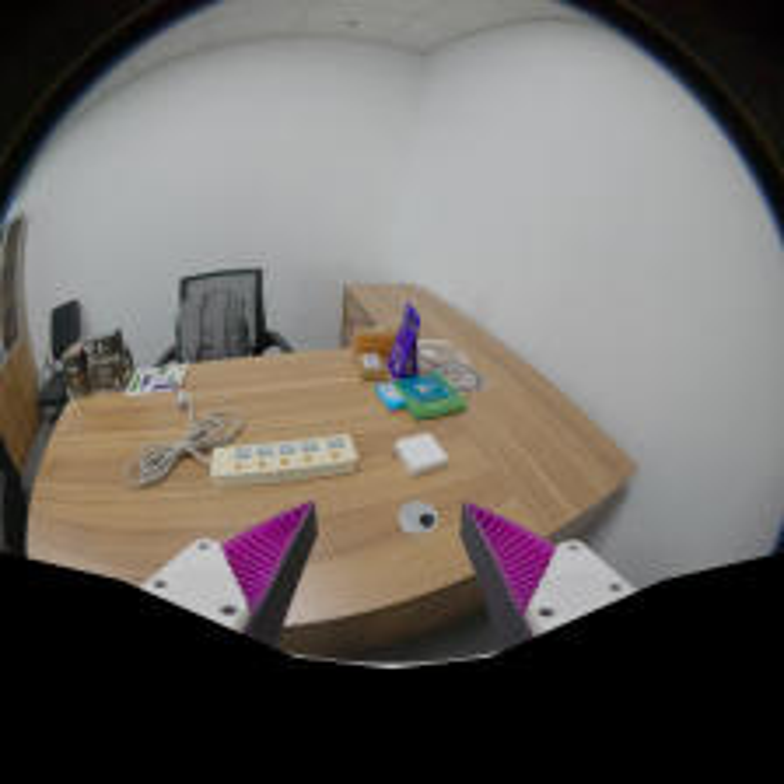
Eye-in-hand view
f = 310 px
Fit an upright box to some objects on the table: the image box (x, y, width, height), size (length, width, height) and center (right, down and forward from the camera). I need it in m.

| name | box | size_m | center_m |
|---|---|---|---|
| white power strip | [210, 434, 147, 52] | [0.258, 0.072, 0.035] | [-0.192, 0.129, 0.509] |
| white square box | [396, 434, 52, 42] | [0.081, 0.074, 0.025] | [0.055, 0.125, 0.581] |

